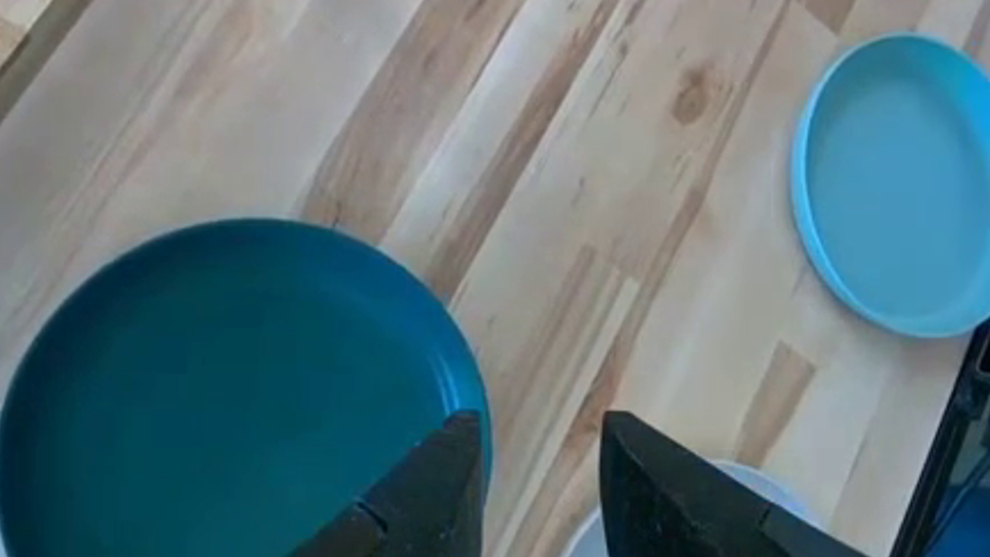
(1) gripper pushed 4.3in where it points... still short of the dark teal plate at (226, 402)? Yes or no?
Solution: Yes.
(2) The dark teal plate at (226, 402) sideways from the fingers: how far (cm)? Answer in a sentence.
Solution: To line the gripper up with the dark teal plate at (226, 402), it needs to move 12.4cm to the left.
